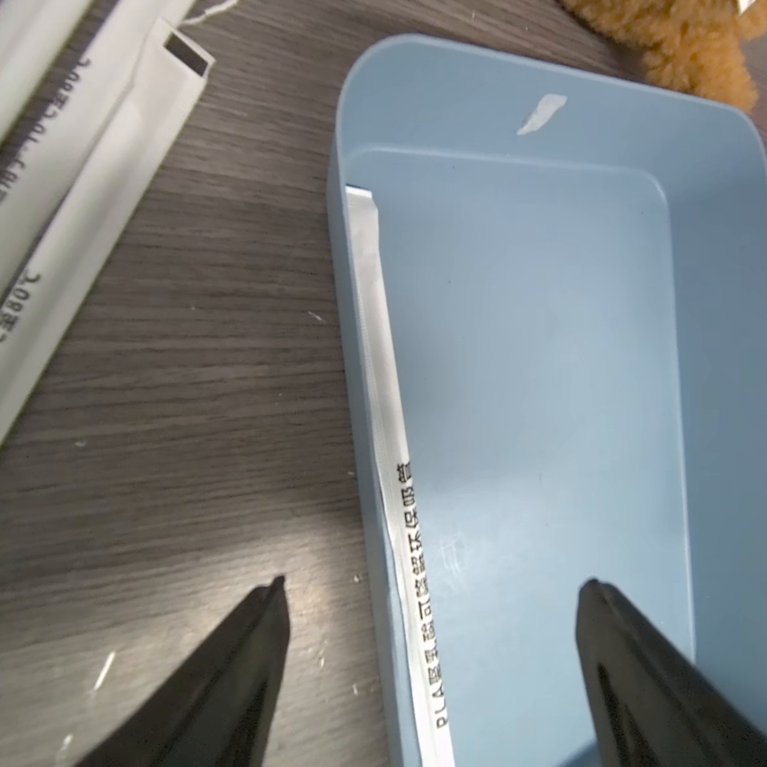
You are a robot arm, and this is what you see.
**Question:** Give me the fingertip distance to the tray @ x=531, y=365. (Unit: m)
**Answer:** 0.098 m

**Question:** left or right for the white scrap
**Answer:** Right

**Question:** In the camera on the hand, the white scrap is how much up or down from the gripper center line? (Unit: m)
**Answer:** Up by 0.096 m

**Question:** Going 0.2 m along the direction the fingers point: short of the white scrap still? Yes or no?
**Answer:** No

